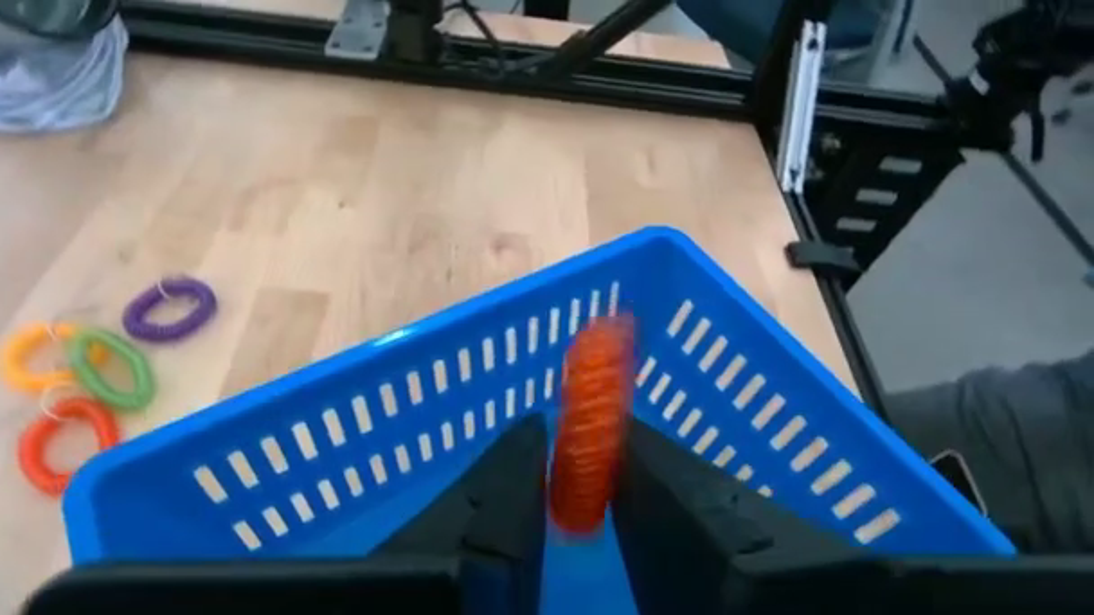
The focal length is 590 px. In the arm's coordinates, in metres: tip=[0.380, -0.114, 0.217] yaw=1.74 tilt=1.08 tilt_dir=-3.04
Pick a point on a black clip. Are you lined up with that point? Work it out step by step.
Black clip: at (812, 254)
Going straight down, the gripper lands at: (576, 431)
Gap right in the picture ≈ 0.253 m
Gap up in the picture ≈ 0.304 m
Picture right, in the arm's axes = (cos(yaw), sin(yaw)) = (cos(1.74), sin(1.74)) = (-0.168, 0.986)
Picture up, in the arm's axes = (-sin(yaw), cos(yaw)) = (-0.986, -0.168)
Move = gap right × picture right + gap up × picture up = 0.253 × (-0.168, 0.986) + 0.304 × (-0.986, -0.168) = (-0.342, 0.198) m
New position = tip + move = (0.380, -0.114) + (-0.342, 0.198) = (0.038, 0.084) m
Distance to move = √((-0.342)² + 0.198²) = 0.395 m
Lined up (within 0.02 m)? 0.395 ≥ 0.02, so no
